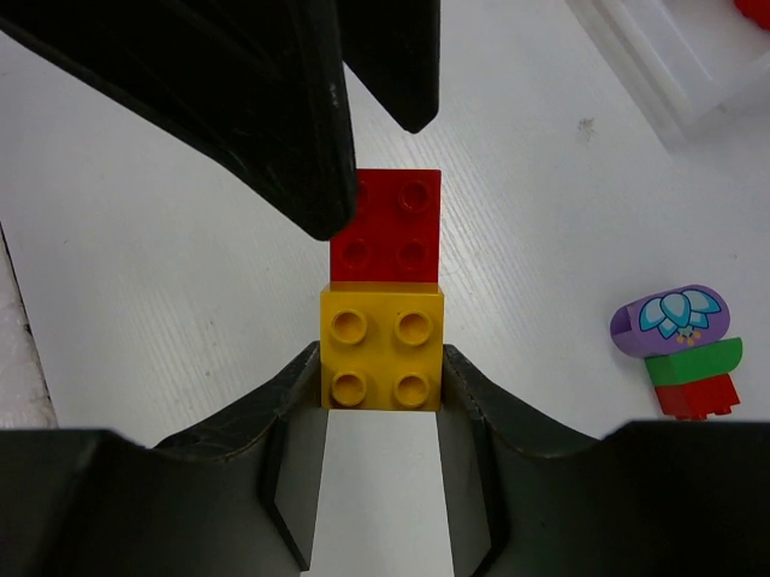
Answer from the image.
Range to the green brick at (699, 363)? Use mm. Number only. 286
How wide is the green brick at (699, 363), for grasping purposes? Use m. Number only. 0.019
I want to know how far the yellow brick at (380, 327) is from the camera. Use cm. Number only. 11.9
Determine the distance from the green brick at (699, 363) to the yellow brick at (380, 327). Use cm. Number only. 25.9
